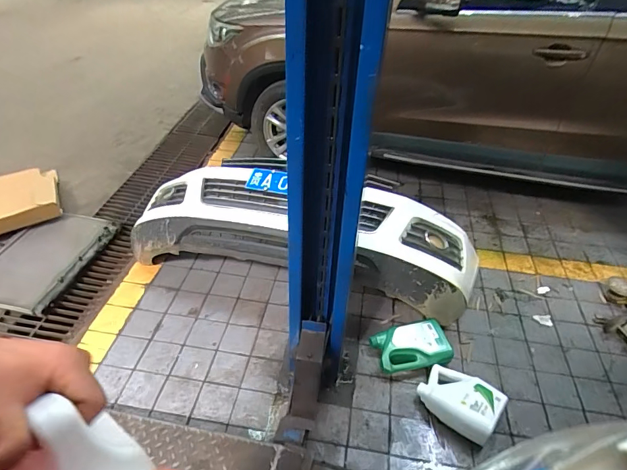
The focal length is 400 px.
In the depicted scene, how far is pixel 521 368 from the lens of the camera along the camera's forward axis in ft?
5.055

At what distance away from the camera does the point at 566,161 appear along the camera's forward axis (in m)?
1.724

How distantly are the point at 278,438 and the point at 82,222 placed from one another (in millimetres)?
1675

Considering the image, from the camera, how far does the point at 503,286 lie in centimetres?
178.9

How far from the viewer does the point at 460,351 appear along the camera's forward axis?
1.615 meters

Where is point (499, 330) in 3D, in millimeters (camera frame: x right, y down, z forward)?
(759, 391, 1654)

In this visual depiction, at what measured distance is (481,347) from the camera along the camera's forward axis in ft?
5.341

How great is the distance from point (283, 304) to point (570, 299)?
1.229 meters

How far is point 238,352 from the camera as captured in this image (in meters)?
1.780

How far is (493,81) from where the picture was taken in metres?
1.539

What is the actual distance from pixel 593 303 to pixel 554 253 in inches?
11.46

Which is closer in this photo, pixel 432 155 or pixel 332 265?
pixel 332 265

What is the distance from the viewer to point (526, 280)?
1.758m

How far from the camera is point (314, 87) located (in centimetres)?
112.1

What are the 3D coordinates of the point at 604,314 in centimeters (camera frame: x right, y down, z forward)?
(112.5, 31.0, 157.0)

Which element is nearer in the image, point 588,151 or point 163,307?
point 588,151

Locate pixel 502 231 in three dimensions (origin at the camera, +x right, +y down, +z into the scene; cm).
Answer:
(89.9, -1.7, 192.7)

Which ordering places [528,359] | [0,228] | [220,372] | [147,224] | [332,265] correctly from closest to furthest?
1. [332,265]
2. [528,359]
3. [220,372]
4. [147,224]
5. [0,228]

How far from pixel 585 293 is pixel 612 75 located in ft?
2.698

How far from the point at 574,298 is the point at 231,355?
1.446 m

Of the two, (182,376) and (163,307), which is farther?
(163,307)

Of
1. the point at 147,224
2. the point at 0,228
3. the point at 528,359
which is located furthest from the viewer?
the point at 0,228

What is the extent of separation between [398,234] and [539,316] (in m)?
0.667
